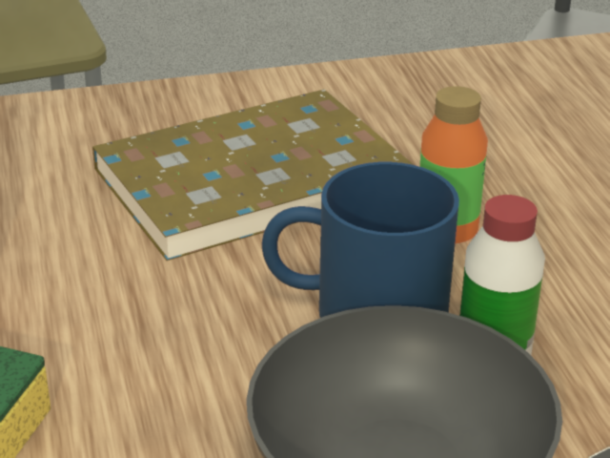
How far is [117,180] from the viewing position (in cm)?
92.2

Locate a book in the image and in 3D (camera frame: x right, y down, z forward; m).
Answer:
(235, 169), at (-0.050, -0.043, 0.924)

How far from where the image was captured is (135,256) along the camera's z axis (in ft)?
2.845

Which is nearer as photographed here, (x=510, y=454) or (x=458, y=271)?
(x=510, y=454)

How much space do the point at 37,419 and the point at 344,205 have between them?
23.2 centimetres

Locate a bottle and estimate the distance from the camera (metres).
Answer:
(458,152), 0.843 metres

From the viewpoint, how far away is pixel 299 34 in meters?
3.265

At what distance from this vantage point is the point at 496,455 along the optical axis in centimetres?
69.7

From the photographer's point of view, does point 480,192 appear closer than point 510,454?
No

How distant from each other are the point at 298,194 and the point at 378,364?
189mm

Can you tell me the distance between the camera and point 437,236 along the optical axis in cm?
74.7

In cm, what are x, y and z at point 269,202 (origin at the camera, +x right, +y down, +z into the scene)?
(-2.5, -1.8, 88.7)

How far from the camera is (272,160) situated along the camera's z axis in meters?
0.935

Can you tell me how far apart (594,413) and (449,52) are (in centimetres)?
47.8

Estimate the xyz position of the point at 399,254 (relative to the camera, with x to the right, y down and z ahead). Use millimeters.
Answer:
(56, 15, 743)

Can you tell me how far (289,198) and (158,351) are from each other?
166 millimetres

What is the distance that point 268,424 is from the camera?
690 mm

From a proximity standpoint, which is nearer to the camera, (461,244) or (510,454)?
(510,454)

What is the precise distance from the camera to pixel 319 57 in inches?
124.27
